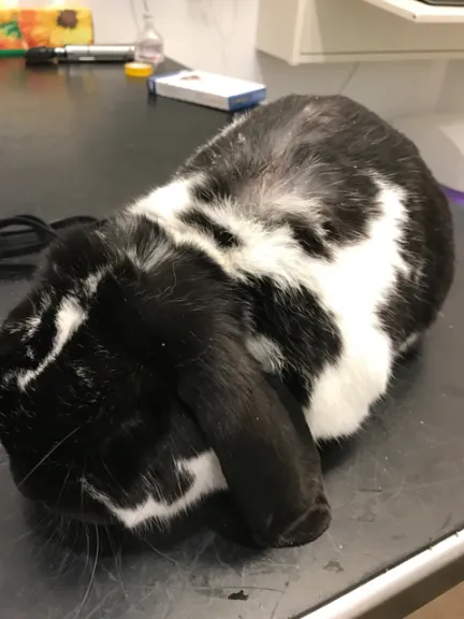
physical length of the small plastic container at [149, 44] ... 6.9 cm.
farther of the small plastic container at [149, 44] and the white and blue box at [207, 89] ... The small plastic container.
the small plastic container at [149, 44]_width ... 3.4 cm.
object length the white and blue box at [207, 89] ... 12.8 cm.
